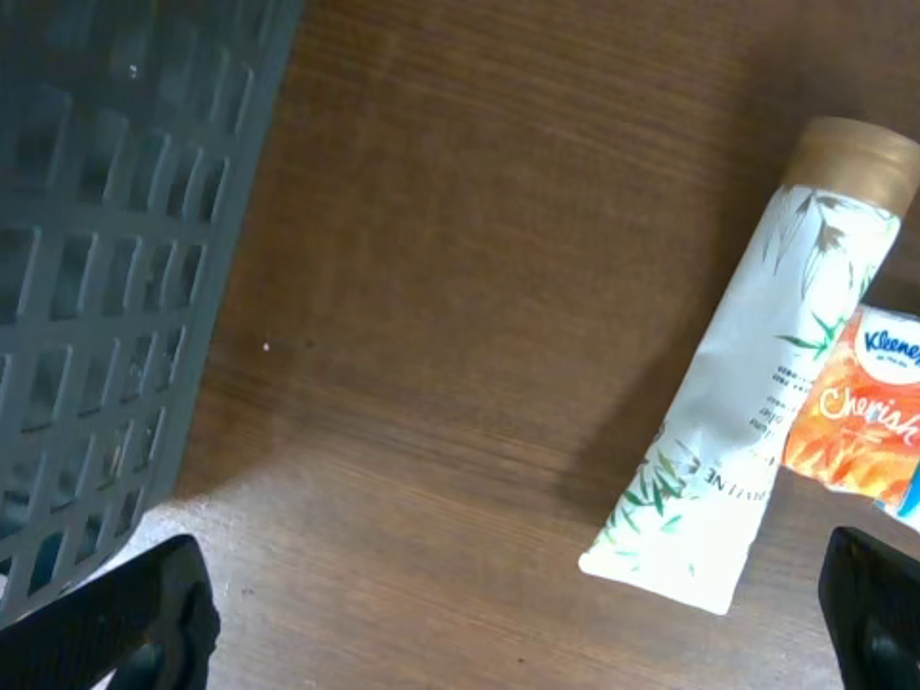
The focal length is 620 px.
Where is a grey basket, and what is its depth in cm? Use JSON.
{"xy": [89, 104], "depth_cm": 17.3}
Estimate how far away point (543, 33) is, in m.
0.284
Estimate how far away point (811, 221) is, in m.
0.237
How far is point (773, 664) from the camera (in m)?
0.293
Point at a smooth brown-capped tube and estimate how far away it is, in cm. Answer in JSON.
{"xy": [855, 160], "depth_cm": 23.2}
